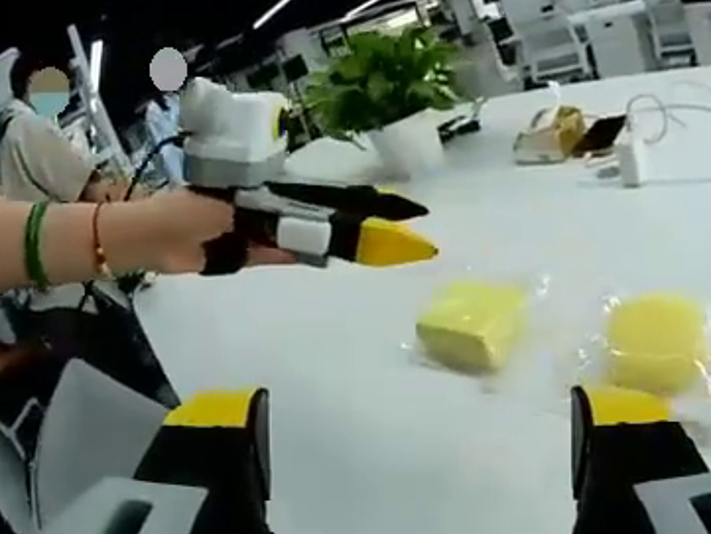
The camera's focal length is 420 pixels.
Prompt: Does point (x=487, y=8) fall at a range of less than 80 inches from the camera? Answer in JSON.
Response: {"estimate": false}

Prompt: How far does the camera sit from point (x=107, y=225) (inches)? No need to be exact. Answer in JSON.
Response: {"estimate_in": 11}

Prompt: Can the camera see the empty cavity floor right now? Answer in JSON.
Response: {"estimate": false}

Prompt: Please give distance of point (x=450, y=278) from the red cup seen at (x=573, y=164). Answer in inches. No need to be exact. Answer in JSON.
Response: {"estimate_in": null}

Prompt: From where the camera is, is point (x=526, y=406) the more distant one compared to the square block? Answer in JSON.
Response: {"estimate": false}

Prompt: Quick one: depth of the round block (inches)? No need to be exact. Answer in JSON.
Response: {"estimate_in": 9}

